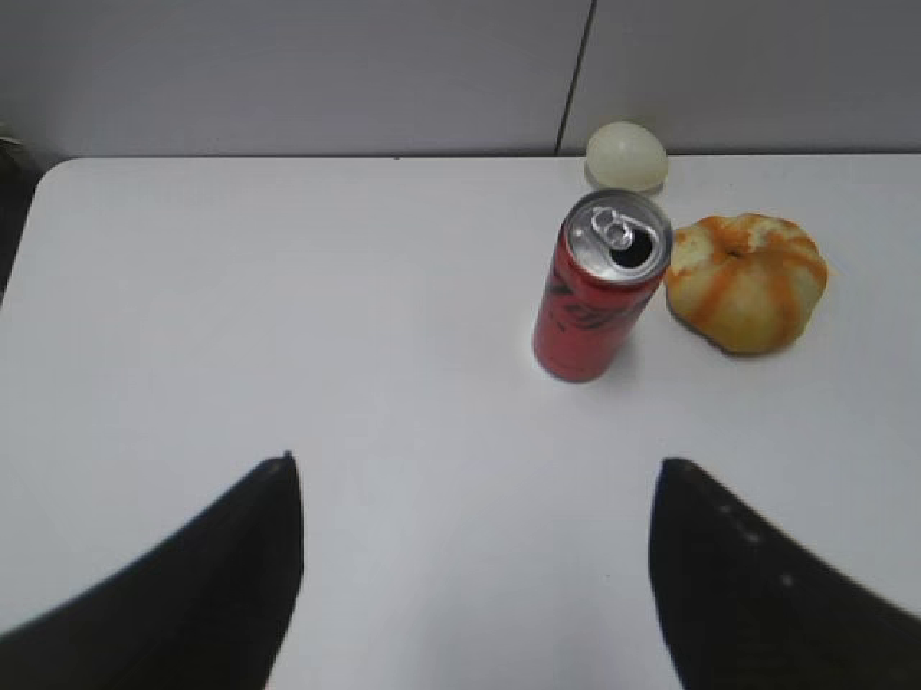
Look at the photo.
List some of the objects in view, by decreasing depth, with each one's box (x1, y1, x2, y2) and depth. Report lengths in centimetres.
- white ball: [586, 121, 668, 191]; 49.6 cm
- red soda can: [532, 190, 673, 381]; 34.3 cm

